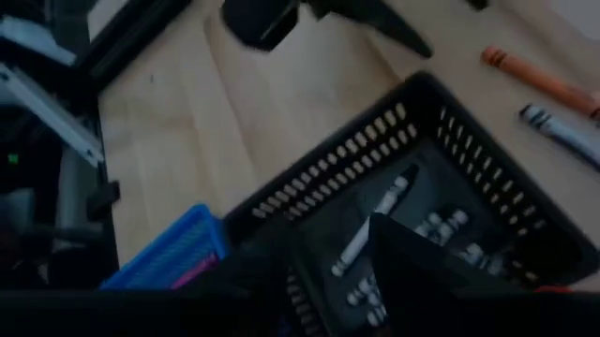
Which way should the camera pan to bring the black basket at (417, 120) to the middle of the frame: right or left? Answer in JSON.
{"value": "right"}

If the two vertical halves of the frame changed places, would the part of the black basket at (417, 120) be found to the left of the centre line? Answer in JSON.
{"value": "yes"}

